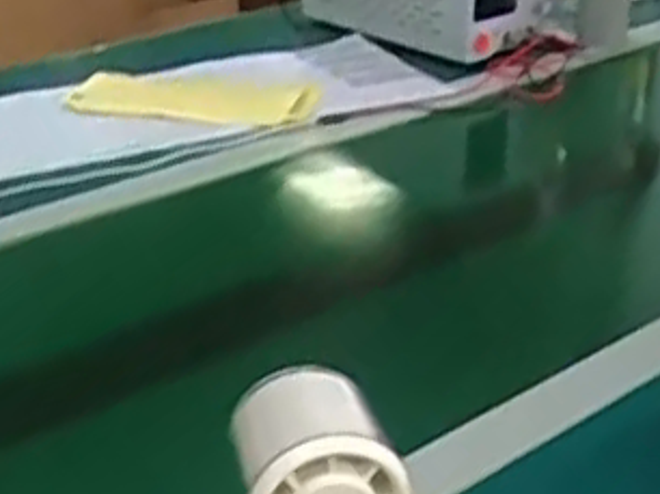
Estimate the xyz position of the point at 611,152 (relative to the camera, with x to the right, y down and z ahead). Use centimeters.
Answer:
(34.5, -11.5, 155.2)

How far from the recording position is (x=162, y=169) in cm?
107.2

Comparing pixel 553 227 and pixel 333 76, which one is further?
pixel 553 227

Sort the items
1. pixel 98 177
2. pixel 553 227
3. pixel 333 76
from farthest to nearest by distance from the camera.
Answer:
1. pixel 553 227
2. pixel 333 76
3. pixel 98 177

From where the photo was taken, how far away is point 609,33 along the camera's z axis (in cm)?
140.8

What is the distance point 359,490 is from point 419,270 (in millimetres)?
1111

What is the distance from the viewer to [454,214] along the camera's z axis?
1.493m

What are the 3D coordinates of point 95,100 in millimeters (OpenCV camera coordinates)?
(-218, -136, 1188)

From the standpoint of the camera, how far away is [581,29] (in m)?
1.426

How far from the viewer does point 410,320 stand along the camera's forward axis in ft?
5.135

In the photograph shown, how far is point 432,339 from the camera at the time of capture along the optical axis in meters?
1.577

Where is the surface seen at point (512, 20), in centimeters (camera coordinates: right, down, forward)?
(19.1, -23.6, 133.7)

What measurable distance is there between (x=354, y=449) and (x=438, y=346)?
3.839ft

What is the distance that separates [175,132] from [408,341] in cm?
54.5

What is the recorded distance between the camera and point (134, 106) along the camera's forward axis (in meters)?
1.186

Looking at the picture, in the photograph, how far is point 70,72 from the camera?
131.0 centimetres

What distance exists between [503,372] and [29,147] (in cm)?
73.2

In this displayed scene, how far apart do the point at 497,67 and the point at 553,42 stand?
7.9 cm

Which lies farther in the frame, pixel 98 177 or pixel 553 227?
pixel 553 227

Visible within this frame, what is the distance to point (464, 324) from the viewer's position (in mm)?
1562

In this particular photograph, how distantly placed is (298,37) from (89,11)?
54.22 inches

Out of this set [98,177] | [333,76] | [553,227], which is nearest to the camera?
[98,177]
